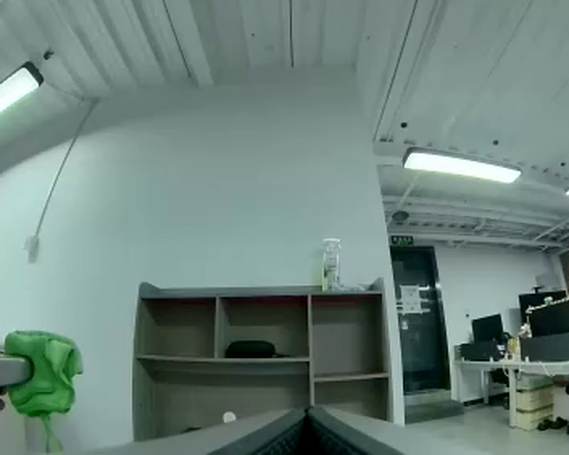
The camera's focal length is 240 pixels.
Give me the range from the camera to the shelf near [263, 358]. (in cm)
68
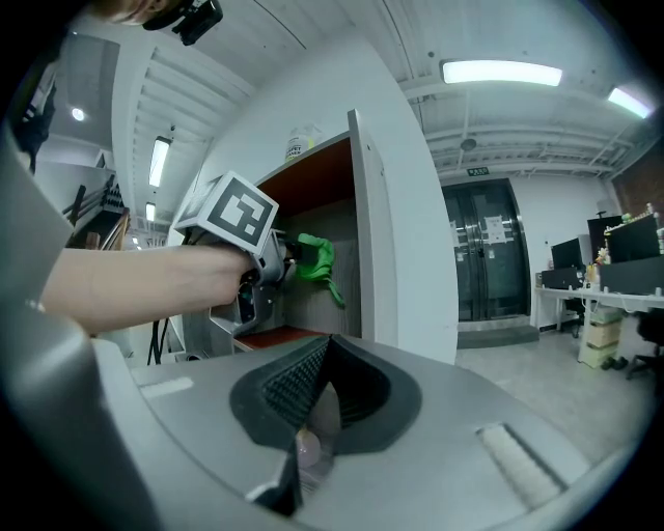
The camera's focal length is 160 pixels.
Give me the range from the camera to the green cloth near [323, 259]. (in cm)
28
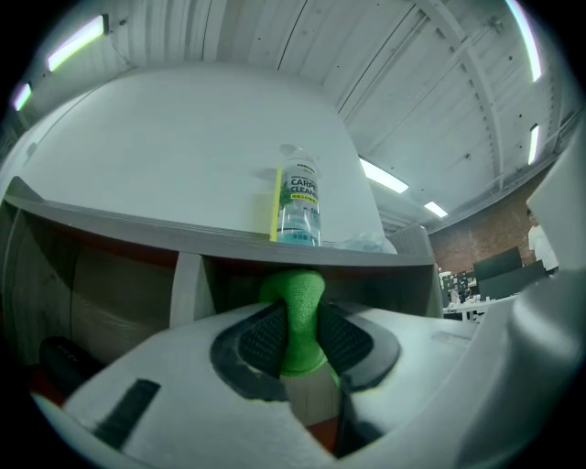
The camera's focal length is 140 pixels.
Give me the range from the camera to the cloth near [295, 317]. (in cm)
10
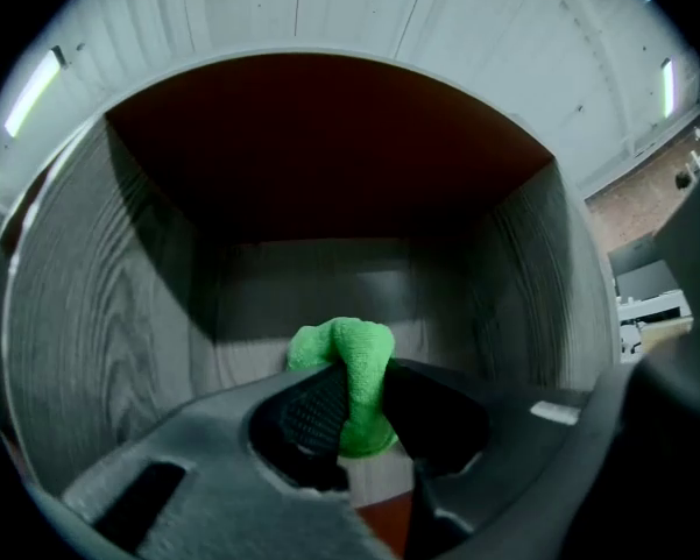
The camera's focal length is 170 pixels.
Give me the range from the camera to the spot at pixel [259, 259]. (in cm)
14
